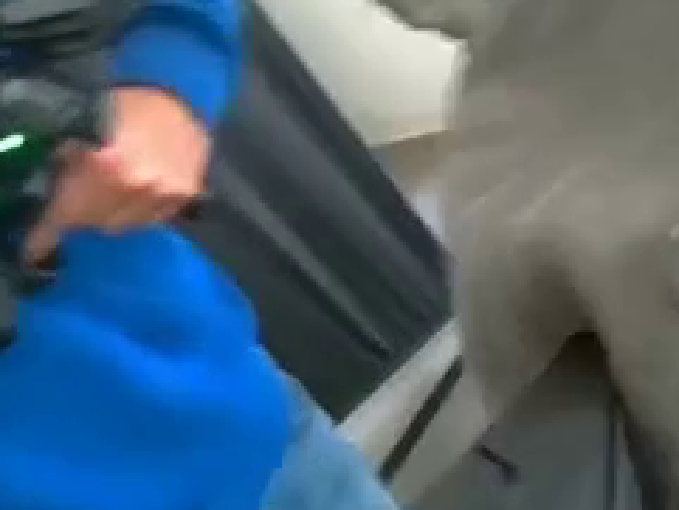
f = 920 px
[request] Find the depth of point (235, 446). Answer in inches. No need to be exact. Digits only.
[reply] 31
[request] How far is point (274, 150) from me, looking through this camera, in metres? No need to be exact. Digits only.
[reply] 2.29
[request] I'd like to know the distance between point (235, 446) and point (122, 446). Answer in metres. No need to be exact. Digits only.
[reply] 0.09
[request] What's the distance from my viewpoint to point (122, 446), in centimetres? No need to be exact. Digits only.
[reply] 74
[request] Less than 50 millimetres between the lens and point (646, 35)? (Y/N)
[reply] N
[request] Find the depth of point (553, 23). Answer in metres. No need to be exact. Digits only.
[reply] 0.11
